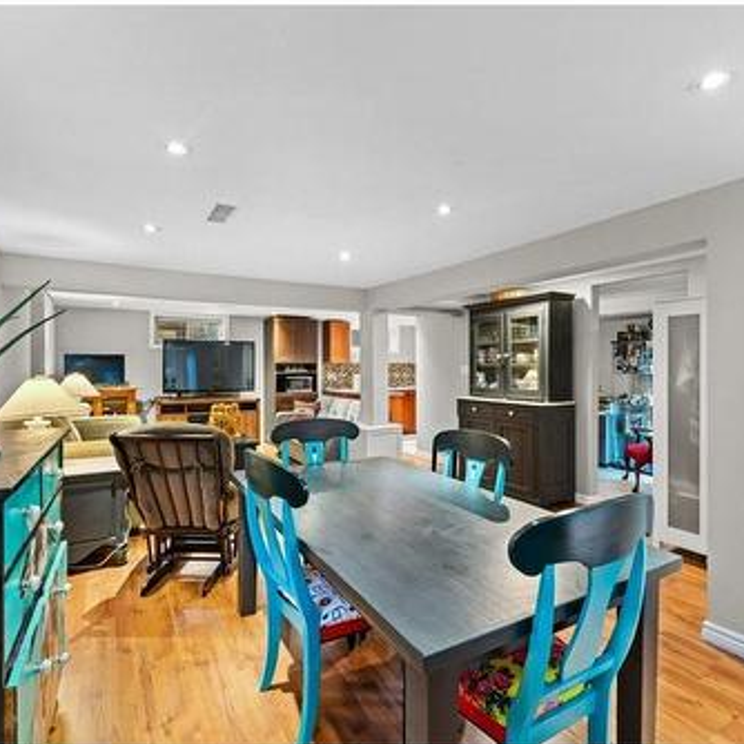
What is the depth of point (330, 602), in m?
1.713
